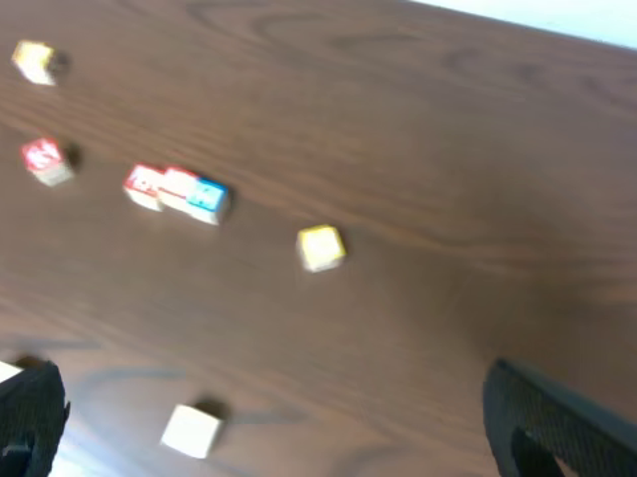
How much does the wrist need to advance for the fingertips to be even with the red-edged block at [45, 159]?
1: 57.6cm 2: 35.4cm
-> 2: 35.4cm
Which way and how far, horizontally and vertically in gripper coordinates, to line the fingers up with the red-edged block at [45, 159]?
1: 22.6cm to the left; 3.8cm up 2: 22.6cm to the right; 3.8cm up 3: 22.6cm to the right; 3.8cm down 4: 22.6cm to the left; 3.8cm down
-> 4: 22.6cm to the left; 3.8cm down
